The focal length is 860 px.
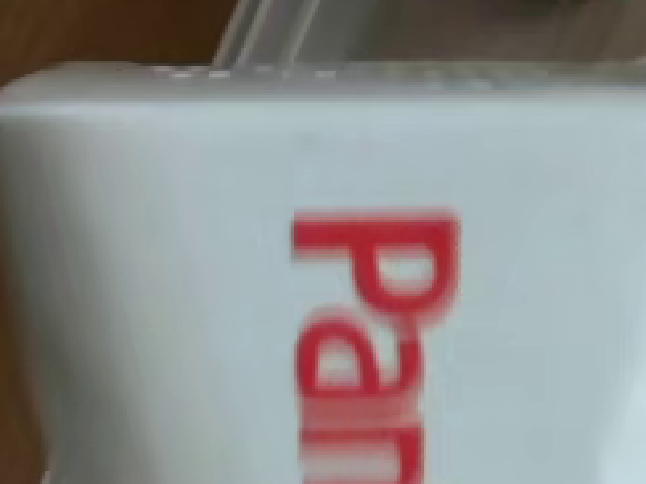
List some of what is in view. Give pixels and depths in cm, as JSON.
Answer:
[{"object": "white box", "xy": [374, 403], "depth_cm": 5.9}]

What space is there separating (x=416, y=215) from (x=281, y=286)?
1.0cm

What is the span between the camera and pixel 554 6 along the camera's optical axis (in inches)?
9.83

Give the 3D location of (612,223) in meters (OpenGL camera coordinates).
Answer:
(0.019, 0.001, -0.056)

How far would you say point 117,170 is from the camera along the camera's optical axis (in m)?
0.056

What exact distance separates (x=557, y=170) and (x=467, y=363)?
0.014 metres

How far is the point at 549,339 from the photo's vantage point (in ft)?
0.189

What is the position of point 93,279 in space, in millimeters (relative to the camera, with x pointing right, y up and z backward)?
(-15, -3, -58)

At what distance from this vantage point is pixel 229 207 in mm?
56

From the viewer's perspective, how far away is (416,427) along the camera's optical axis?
0.195 feet

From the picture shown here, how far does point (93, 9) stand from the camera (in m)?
0.265

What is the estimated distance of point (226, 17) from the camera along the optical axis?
0.856 feet

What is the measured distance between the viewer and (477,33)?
253 mm

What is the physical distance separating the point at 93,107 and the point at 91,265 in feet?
0.034
